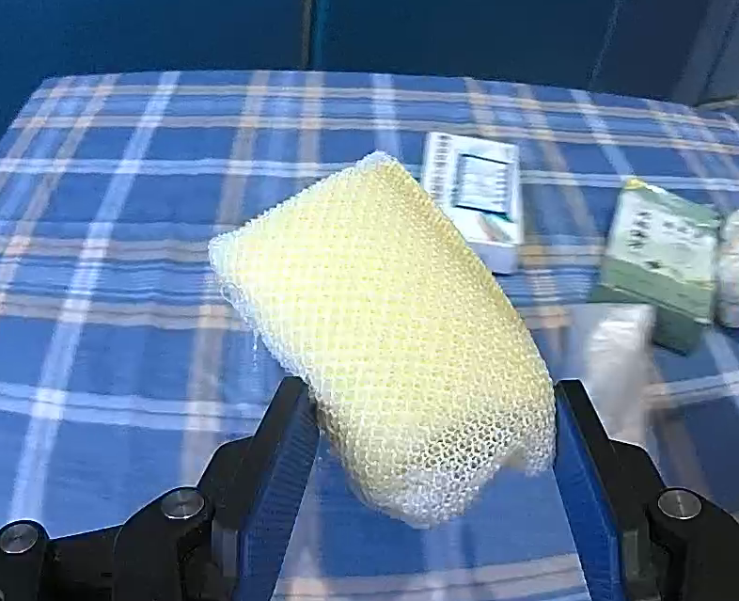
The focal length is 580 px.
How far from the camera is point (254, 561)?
7.8cm

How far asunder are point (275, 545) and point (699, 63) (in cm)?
112.3

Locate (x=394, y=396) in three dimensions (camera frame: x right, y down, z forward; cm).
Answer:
(0.4, 1.8, 10.9)

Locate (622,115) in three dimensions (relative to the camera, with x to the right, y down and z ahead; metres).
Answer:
(0.187, -0.136, 0.387)

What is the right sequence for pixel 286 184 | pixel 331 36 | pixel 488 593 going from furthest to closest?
1. pixel 331 36
2. pixel 286 184
3. pixel 488 593

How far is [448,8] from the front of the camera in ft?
1.94

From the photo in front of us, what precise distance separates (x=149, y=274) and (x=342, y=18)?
407 mm

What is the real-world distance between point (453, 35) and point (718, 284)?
19.35 inches

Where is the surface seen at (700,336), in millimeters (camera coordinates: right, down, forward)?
(146, 19, 229)

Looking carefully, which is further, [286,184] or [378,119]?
[378,119]

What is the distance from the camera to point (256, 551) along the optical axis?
0.261 ft

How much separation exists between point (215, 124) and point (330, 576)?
262 mm

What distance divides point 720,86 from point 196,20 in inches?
40.90

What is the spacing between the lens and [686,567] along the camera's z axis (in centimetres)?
6.2

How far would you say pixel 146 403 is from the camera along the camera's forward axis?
21.0 centimetres

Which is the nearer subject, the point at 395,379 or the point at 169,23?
the point at 395,379

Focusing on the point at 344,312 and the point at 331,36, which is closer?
the point at 344,312

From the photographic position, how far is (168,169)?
301 mm

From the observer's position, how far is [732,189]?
33.7 cm

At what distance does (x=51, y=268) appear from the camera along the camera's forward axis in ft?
0.82

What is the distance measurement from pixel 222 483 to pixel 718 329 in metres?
0.26

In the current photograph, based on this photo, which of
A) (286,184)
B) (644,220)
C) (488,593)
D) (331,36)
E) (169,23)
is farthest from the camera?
(331,36)

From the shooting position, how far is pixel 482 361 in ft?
0.37
